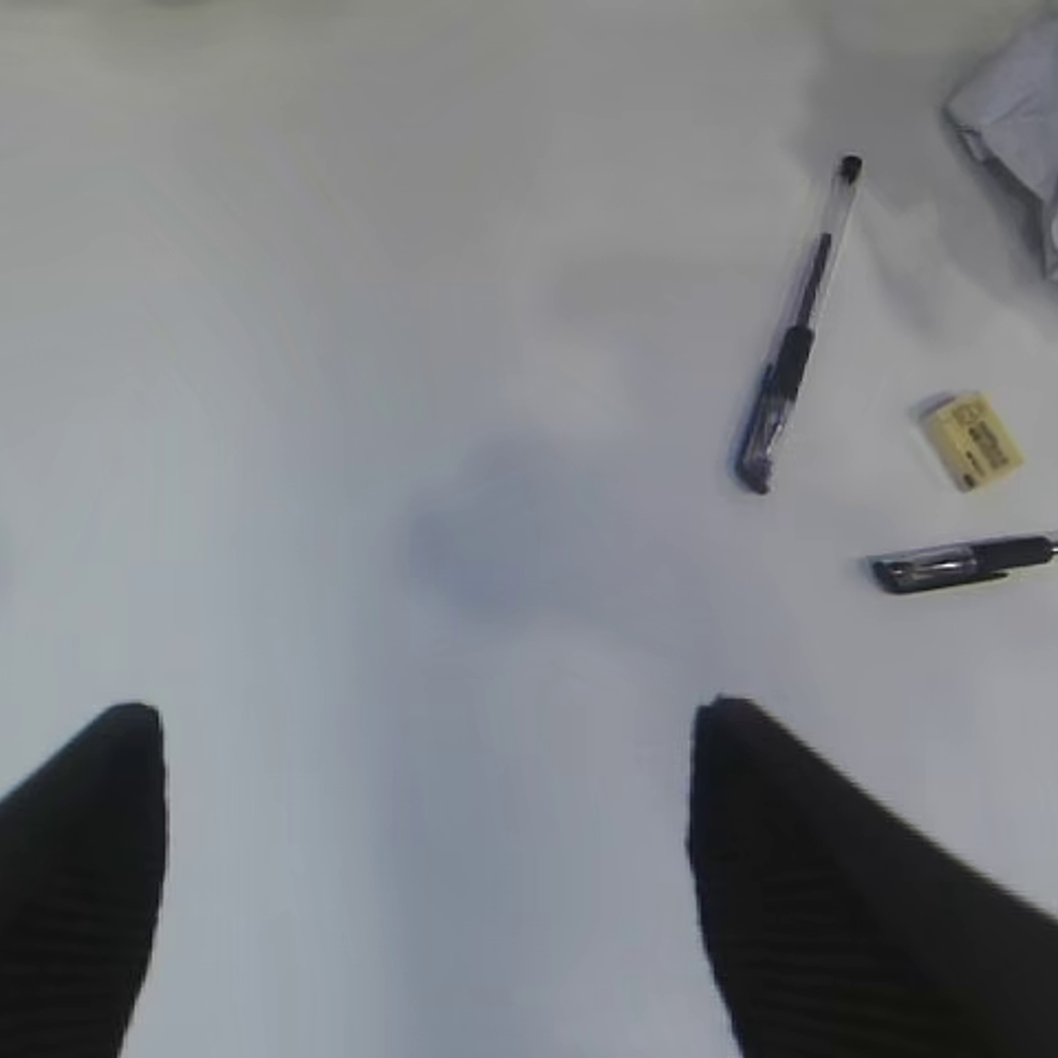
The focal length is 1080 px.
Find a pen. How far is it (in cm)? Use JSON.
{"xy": [796, 355], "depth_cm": 40.4}
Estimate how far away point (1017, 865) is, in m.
0.370
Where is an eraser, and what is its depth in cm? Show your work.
Position in the image: (973, 437)
Endpoints: (948, 402), (995, 480)
Apparent size = √((995 − 948)² + (480 − 402)²) = 91 px
Actual size ≈ 3.3 cm
Depth = focal length × actual size / apparent size = 1080 × 3.3 / 91 = 39.2 cm
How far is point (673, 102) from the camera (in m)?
0.437
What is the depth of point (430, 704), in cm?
35.5
